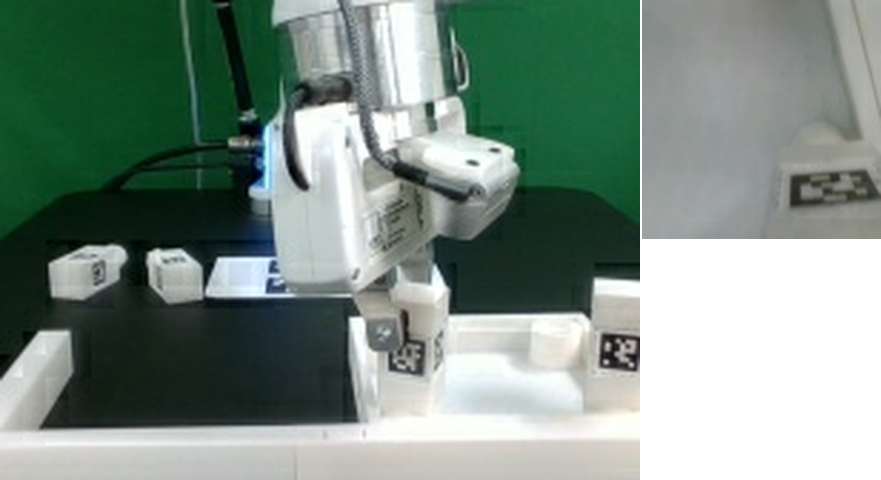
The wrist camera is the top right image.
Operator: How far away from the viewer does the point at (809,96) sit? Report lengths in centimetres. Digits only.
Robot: 14.2
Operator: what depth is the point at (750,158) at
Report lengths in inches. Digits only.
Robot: 5.8
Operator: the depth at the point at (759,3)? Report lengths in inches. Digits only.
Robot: 5.6
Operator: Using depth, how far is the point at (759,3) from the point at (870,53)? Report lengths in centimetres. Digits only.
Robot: 4.8
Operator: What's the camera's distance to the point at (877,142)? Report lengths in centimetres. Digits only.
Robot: 11.4
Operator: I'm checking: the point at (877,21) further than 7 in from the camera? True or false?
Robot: false
